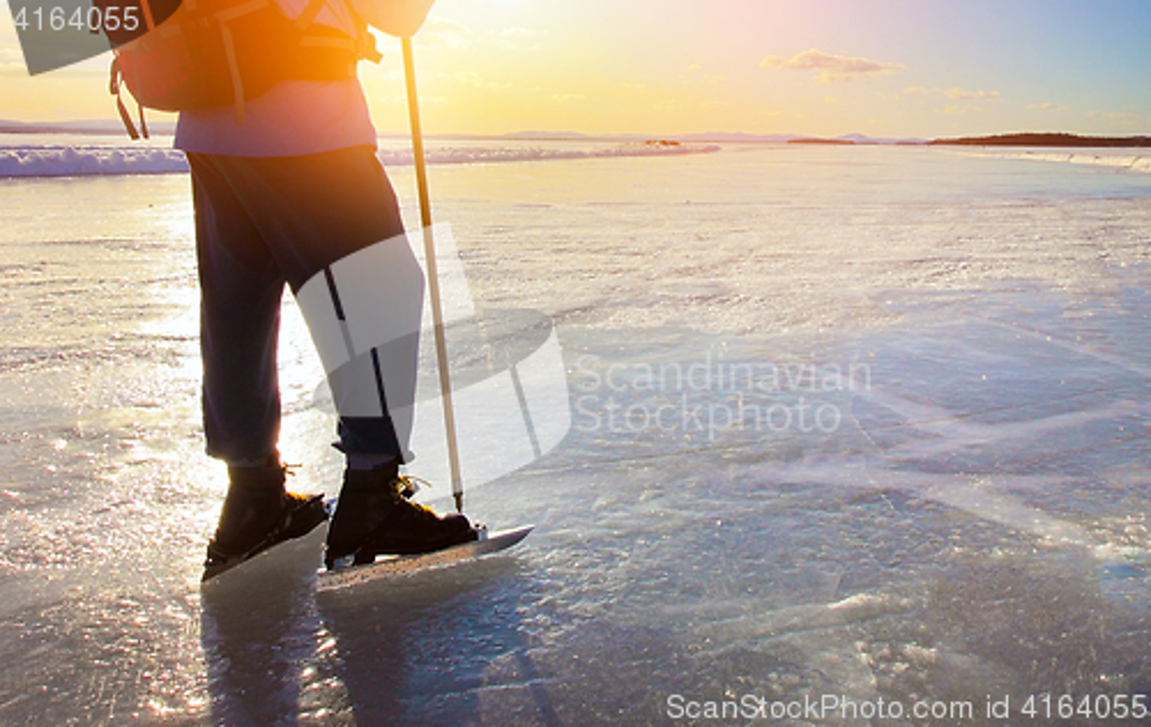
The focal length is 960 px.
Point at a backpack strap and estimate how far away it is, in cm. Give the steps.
Location: (123, 109)
Edges: (113, 58), (139, 136)
Size in the image = sqrt((139 - 113)^2 + (136 - 58)^2) = 82 px
Actual size: about 15.1 cm
Distance from the camera = focal length * actual size / size in the image = 960 * 15.1 / 82 = 176.8 cm
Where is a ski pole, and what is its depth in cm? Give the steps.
Location: (433, 277)
Edges: (406, 37), (461, 511)
Size in the image = sqrt((461 - 406)^2 + (511 - 37)^2) = 477 px
Actual size: about 100.6 cm
Distance from the camera = focal length * actual size / size in the image = 960 * 100.6 / 477 = 202.5 cm
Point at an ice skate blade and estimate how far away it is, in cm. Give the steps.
Location: (420, 560)
Edges: (316, 585), (530, 530)
Size in the image = sqrt((530 - 316)^2 + (585 - 530)^2) = 221 px
Actual size: about 42.3 cm
Distance from the camera = focal length * actual size / size in the image = 960 * 42.3 / 221 = 183.7 cm
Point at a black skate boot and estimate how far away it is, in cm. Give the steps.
Location: (387, 521)
Edges: (332, 518), (475, 530)
Size in the image = sqrt((475 - 332)^2 + (530 - 518)^2) = 144 px
Actual size: about 27.4 cm
Distance from the camera = focal length * actual size / size in the image = 960 * 27.4 / 144 = 182.7 cm
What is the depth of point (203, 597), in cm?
177.2
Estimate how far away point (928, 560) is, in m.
1.839
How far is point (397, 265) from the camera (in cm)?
175.7
